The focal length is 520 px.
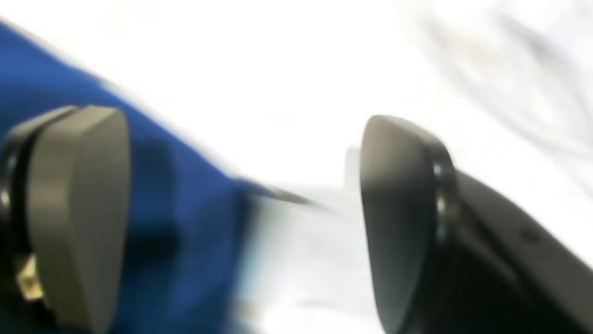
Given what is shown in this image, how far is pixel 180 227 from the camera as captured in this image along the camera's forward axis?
15.9cm

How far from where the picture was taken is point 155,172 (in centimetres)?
15.8

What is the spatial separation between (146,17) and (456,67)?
0.310 ft

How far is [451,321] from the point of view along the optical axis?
0.085m

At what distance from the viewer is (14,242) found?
76 millimetres

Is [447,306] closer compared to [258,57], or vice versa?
[447,306]

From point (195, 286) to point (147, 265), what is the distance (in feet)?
0.055

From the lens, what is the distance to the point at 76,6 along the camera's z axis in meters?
0.157

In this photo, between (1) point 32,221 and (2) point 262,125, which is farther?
(2) point 262,125

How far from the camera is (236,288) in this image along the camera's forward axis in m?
0.161

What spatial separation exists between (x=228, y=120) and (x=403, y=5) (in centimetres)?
6.2

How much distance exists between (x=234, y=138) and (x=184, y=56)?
0.097 ft

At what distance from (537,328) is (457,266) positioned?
16 millimetres

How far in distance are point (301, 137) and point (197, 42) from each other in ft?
0.141

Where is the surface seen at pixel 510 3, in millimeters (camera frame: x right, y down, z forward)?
(61, -47, 160)

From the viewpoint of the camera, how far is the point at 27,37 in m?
0.157

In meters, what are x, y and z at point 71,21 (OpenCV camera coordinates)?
(-0.071, -0.046, 0.157)

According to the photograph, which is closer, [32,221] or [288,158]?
[32,221]

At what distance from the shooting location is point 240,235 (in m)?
0.160

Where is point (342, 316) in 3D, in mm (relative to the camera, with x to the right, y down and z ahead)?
(14, 47, 162)

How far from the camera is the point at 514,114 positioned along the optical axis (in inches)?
6.34
